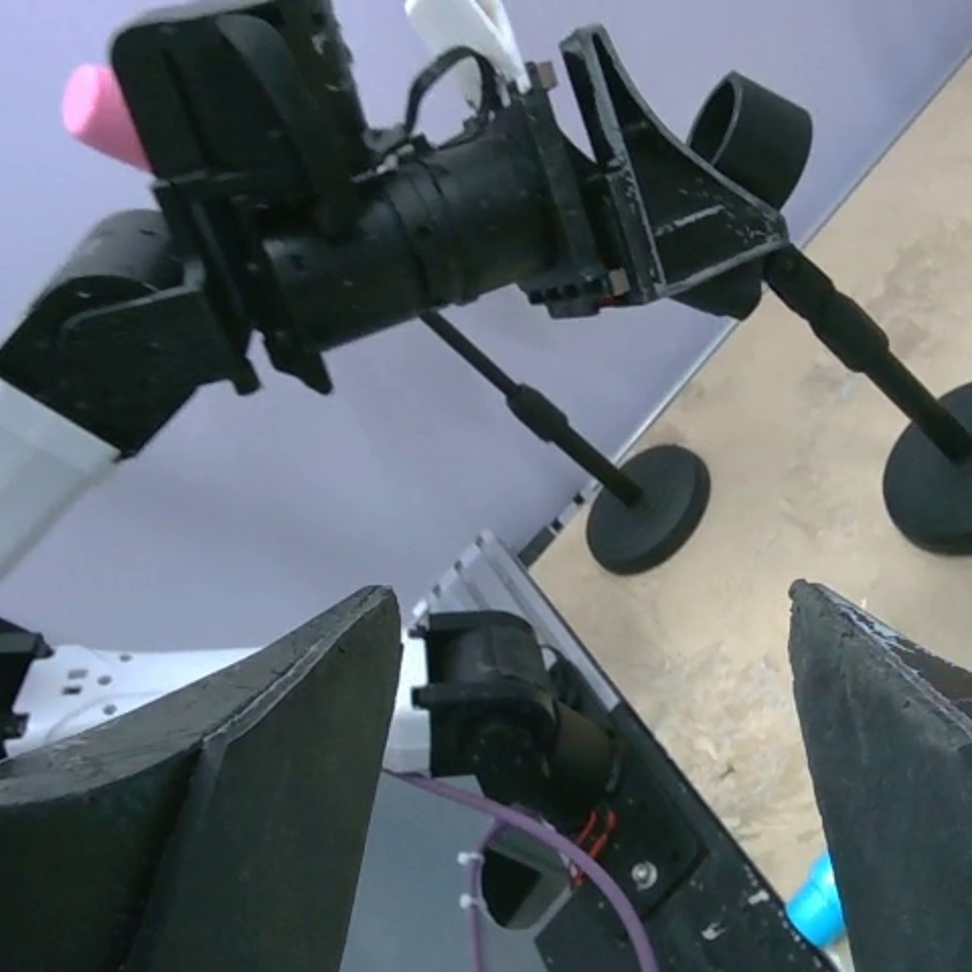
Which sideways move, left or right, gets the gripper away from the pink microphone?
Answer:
Right
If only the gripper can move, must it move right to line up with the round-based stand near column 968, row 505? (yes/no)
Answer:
Yes
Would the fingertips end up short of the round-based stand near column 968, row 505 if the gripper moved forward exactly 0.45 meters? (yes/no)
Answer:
No
